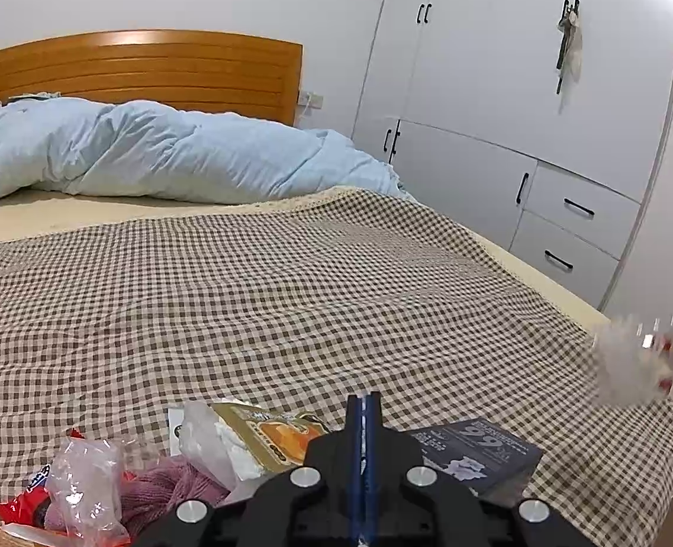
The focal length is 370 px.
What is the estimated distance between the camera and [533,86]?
3.703 feet

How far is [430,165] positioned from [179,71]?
1.329 meters

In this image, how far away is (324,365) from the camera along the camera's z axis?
35.5cm

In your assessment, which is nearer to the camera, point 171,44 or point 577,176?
point 577,176

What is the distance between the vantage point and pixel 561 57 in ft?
3.142

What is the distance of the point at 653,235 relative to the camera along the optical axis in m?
0.823

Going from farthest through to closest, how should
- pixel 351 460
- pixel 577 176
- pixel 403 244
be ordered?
pixel 577 176
pixel 403 244
pixel 351 460

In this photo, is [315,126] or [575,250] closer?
[575,250]

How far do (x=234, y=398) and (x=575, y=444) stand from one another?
340mm

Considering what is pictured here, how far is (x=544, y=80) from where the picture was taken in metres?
1.077

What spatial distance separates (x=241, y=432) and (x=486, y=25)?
5.785 feet

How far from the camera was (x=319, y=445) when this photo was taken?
0.320 feet

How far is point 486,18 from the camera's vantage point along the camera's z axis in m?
1.239

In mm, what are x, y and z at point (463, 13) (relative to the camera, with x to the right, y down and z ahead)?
(567, -1274, 1348)

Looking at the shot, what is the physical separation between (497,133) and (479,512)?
1534mm

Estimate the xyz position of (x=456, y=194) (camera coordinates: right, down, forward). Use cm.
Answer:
(52.6, -36.2, 154.4)

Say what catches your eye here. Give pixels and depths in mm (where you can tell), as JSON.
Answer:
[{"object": "brown checkered blanket", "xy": [247, 301], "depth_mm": 436}, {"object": "blue carton", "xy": [477, 455], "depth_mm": 167}, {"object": "clear plastic bag", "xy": [87, 491]}, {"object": "light blue duvet", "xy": [146, 153], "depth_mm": 685}, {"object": "bottle", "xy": [631, 366], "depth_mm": 181}, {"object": "purple cloth", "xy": [170, 491], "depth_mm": 158}]

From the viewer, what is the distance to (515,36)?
1.141 m
